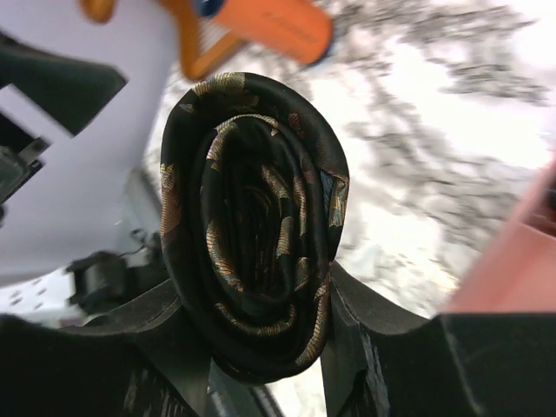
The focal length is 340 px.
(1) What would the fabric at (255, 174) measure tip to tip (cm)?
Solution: around 9.5 centimeters
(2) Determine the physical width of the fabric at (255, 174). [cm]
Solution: around 5.2 centimeters
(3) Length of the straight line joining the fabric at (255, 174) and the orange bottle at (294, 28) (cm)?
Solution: around 24.9 centimeters
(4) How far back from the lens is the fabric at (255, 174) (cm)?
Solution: around 11.4 centimeters
